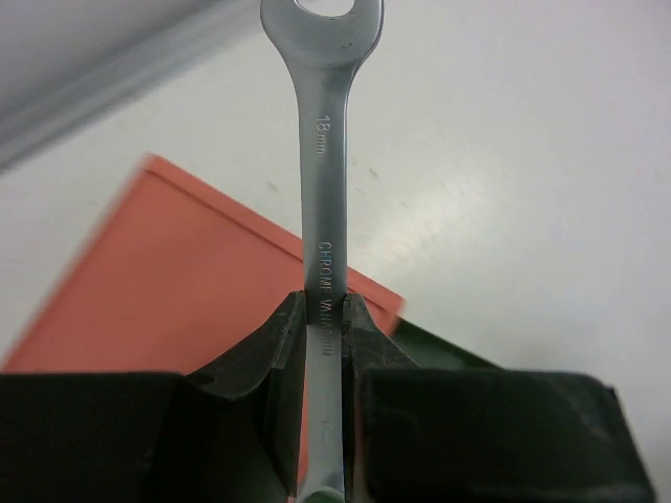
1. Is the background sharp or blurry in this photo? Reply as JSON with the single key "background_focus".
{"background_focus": "blurry"}
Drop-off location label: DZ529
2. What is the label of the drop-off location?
The drop-off location label is DZ529.
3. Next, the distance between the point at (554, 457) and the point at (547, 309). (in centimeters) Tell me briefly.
approx 45.3 cm
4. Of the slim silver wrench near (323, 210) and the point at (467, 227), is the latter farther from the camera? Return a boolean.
true
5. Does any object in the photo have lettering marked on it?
Yes, it does.
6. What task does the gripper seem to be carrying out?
Holding or moving a wrench.
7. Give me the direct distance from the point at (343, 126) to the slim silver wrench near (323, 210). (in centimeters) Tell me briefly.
Best guess: 2.8 cm.
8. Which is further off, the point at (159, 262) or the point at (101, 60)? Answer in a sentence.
It would be the point at (101, 60).
